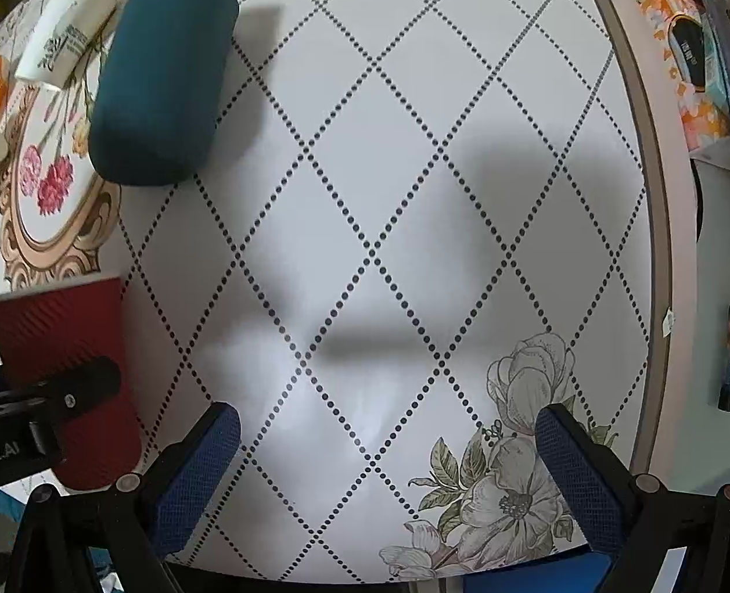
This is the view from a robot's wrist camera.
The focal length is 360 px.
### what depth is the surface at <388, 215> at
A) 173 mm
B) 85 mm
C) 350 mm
A

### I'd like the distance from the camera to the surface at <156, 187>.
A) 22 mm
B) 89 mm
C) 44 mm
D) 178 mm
D

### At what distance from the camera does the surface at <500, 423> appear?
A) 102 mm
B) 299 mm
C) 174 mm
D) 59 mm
C

